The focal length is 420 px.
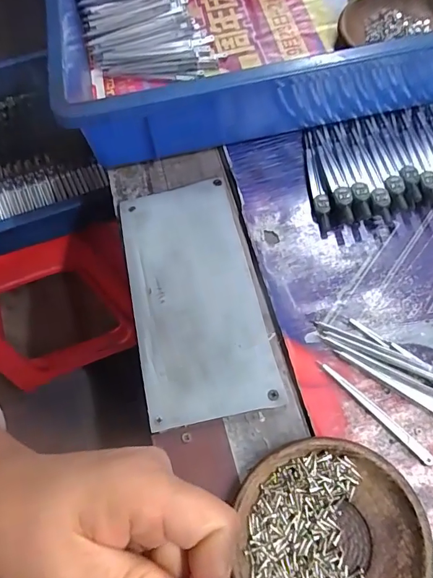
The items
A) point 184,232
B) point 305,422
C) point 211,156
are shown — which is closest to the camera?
point 305,422

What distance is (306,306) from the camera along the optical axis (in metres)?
0.33

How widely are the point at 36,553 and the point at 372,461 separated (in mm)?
192

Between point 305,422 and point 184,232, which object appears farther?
point 184,232

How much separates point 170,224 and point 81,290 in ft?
2.44

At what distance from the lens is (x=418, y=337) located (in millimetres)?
309

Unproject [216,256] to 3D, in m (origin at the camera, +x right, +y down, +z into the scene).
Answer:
(0.000, -0.025, 0.343)

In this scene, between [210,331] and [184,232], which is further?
[184,232]

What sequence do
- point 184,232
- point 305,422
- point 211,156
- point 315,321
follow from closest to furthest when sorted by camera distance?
point 305,422
point 315,321
point 184,232
point 211,156

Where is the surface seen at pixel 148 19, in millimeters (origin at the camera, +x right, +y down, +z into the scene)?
(-68, -270, 442)

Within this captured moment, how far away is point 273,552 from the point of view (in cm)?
24.5

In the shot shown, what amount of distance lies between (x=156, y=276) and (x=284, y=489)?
179 mm

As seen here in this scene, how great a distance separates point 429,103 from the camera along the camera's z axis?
405 mm

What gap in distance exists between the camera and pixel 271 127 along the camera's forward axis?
0.39 metres

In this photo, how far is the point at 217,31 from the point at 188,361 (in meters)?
0.37

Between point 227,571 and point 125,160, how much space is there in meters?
0.33

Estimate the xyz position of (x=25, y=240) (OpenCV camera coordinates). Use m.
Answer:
(-0.247, -0.061, 0.551)

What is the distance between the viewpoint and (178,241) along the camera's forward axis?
34.9 cm

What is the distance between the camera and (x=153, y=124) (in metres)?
0.35

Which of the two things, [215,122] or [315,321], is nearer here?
[315,321]

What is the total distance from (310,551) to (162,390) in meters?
0.14

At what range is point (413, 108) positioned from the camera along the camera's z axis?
15.82 inches

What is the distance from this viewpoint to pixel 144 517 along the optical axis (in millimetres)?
156
